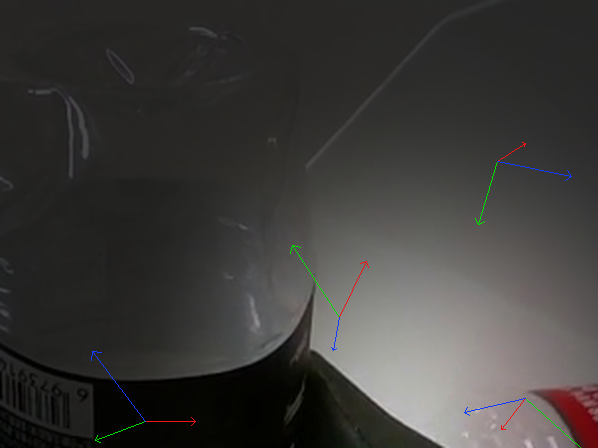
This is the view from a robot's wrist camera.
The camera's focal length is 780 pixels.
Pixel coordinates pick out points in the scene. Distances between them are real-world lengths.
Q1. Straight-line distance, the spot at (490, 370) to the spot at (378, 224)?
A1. Around 82 millimetres.

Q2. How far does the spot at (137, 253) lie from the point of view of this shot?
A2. Around 122 millimetres.

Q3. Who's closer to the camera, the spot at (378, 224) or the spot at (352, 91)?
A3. The spot at (378, 224).

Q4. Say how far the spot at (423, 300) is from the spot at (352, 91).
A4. Around 271 millimetres.

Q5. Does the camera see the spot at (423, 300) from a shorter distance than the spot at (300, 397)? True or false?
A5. False.

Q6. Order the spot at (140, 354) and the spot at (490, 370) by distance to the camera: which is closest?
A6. The spot at (140, 354).

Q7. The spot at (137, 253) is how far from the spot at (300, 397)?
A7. Around 38 millimetres.

